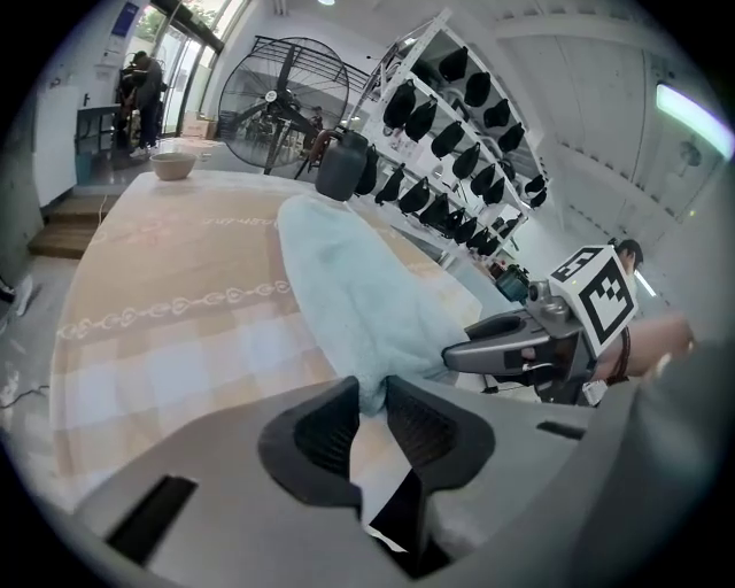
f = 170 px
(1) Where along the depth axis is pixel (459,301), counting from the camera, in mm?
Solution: About 389 millimeters
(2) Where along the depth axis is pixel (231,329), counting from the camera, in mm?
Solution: About 119 millimeters
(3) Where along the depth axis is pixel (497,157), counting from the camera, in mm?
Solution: About 1130 millimeters
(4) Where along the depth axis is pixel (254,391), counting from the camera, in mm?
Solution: About 98 millimeters
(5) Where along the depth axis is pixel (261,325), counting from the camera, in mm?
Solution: About 136 millimeters
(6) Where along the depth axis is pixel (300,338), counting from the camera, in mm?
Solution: About 146 millimeters
